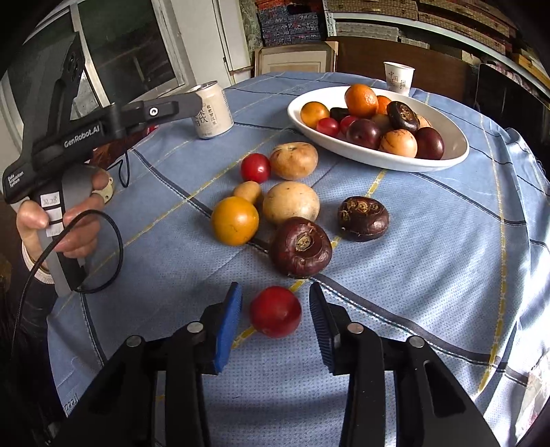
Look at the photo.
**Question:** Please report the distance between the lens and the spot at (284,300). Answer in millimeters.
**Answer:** Looks like 112 mm.

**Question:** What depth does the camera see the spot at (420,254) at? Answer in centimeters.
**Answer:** 13.9 cm.

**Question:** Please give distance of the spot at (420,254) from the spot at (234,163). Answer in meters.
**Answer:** Close to 0.225 m.

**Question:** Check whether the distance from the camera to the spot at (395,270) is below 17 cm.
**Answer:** Yes.

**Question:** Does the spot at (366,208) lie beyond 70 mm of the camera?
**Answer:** Yes.

